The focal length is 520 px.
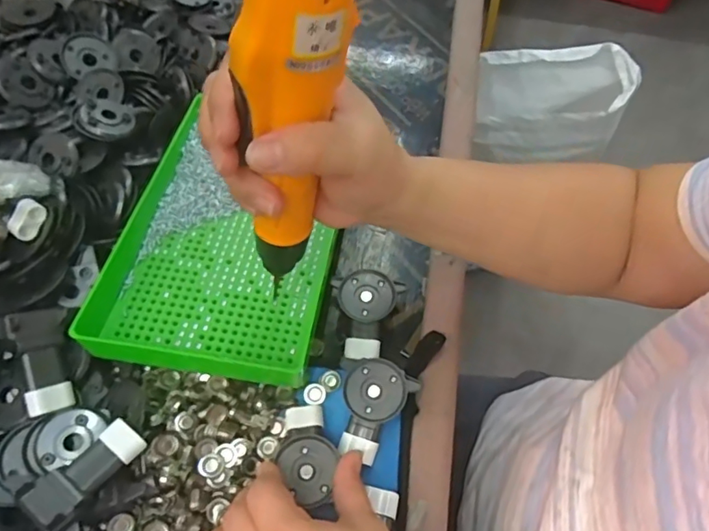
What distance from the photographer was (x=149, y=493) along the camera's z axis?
32.8 centimetres

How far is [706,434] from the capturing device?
23.4 centimetres

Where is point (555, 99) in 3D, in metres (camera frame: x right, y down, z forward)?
(0.296, -0.244, 0.748)

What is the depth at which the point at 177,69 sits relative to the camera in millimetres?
463

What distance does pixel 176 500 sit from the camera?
33.3cm

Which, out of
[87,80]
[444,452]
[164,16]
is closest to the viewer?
[444,452]

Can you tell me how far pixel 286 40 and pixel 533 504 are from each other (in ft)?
1.049

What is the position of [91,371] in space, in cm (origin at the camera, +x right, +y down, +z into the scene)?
(-17.8, 7.2, 36.5)

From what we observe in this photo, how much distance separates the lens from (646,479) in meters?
0.262

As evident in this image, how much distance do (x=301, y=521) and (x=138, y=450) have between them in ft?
0.388

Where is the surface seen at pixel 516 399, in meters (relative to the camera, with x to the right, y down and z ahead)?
(0.160, 0.132, 0.502)

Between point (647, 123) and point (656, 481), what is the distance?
1675 mm

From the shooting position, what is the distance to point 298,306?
379 mm

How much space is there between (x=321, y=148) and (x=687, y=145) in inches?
69.93

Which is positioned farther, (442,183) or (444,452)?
(444,452)

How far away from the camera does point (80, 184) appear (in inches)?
15.85

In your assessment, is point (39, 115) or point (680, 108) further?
point (680, 108)

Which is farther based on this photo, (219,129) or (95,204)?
(95,204)

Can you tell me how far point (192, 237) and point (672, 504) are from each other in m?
0.351

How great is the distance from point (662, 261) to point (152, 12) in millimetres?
538

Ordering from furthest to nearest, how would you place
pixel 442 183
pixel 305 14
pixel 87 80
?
pixel 87 80
pixel 442 183
pixel 305 14

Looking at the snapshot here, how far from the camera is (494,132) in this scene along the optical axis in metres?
0.710

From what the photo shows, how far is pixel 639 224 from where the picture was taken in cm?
31.0
